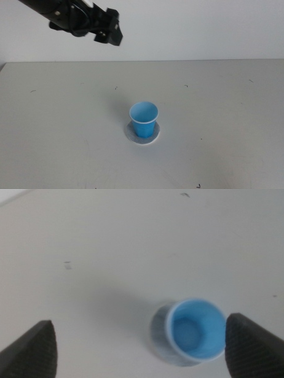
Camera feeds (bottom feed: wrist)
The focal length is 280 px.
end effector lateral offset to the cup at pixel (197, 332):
right by 8 cm
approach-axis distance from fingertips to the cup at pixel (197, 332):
22 cm
